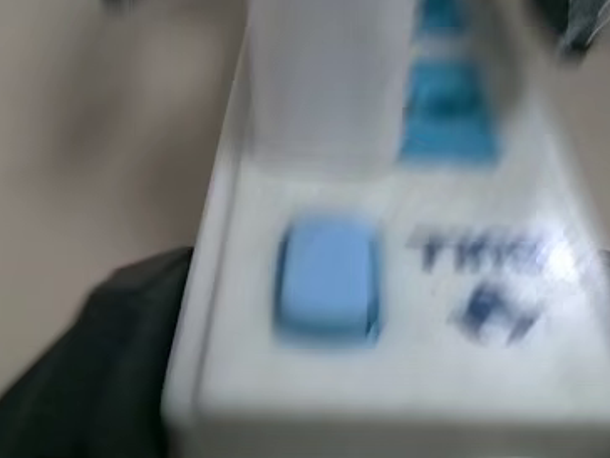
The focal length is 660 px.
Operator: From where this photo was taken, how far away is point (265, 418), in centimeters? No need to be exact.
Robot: About 8 cm
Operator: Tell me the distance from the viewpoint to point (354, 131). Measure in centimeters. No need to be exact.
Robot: About 10 cm
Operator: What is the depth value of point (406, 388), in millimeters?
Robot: About 76 mm
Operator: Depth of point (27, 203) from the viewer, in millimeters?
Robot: About 141 mm
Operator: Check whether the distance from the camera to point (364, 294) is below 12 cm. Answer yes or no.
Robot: Yes
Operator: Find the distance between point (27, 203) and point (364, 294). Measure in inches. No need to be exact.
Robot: About 4 in
